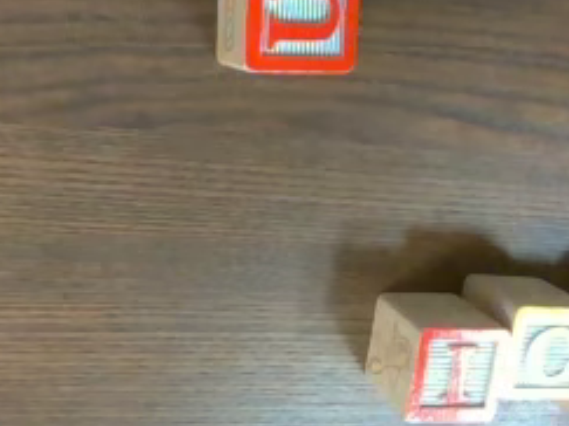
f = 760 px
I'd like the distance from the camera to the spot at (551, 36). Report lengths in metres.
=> 0.251 metres
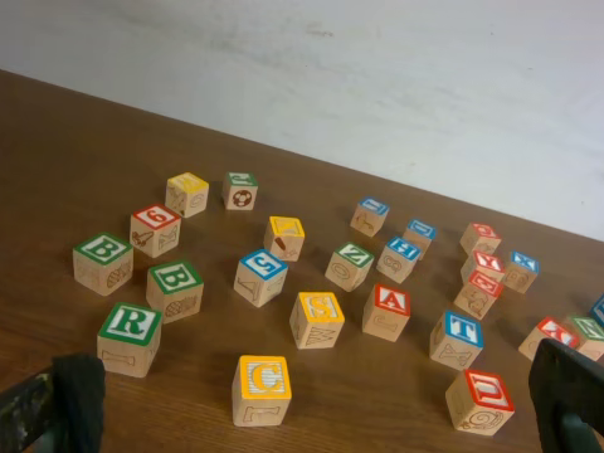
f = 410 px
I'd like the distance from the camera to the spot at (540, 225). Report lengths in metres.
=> 0.624 metres
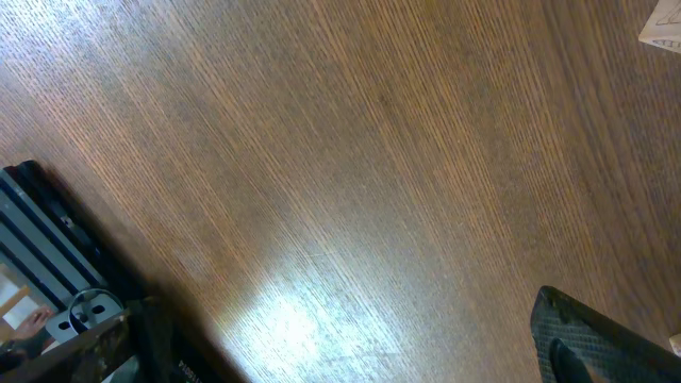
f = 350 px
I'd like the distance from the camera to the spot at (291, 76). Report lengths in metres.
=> 0.205 metres
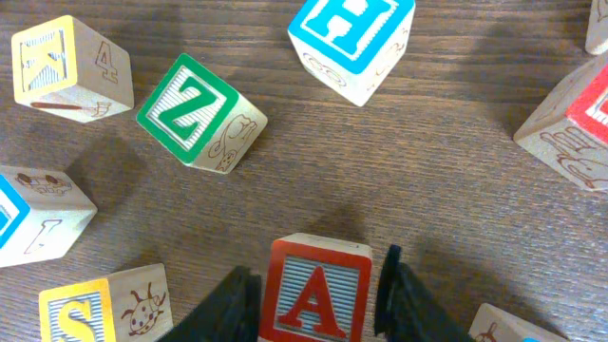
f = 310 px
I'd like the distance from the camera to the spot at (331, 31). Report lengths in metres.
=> 0.100 metres
